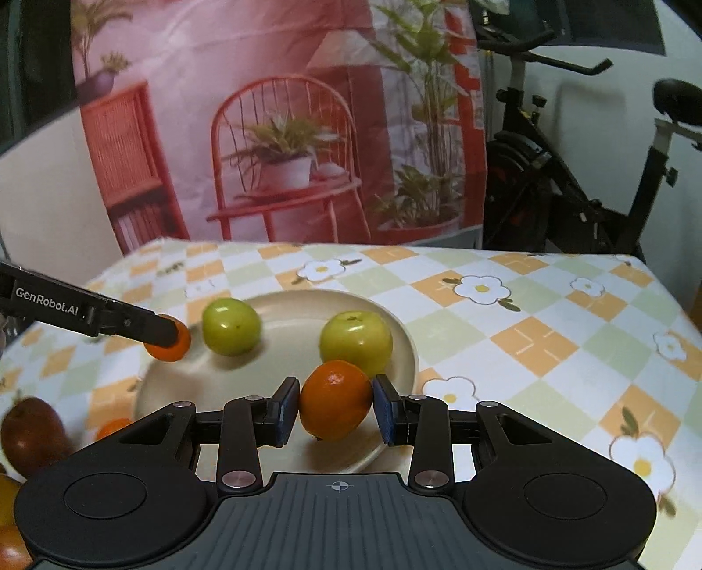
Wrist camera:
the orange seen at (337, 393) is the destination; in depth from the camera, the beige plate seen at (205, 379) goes closer
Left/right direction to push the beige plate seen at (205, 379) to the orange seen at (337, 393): right.
